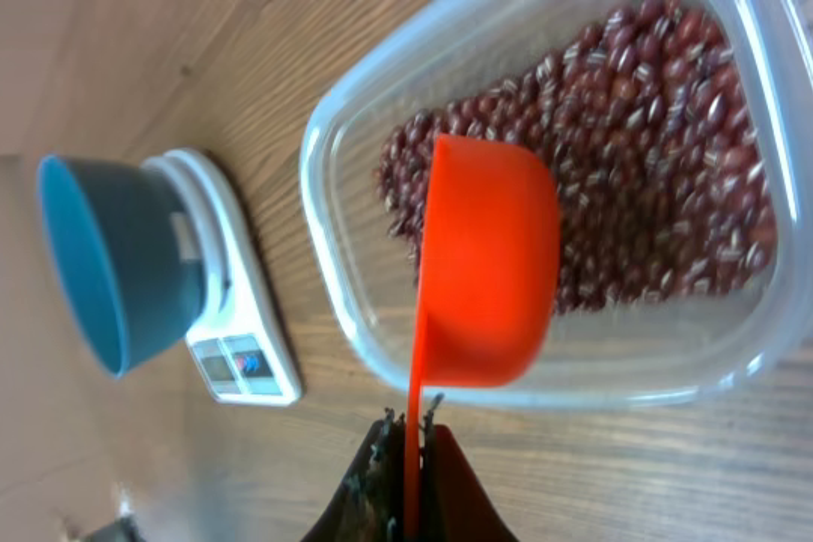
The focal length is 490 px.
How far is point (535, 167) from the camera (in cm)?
11.1
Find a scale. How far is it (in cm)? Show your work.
Position in the image: (235, 336)
Edges: (173, 151), (256, 404)
Size in pixels = √((256 − 173)² + (404 − 151)²) = 266 px
Actual size ≈ 21.8 cm
Depth = focal length × actual size / size in pixels = 490 × 21.8 / 266 = 40.2 cm
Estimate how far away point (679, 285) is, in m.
0.146
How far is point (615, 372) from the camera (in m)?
0.204
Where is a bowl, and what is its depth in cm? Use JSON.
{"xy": [646, 354], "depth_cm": 19.3}
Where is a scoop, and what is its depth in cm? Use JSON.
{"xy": [493, 232], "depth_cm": 10.0}
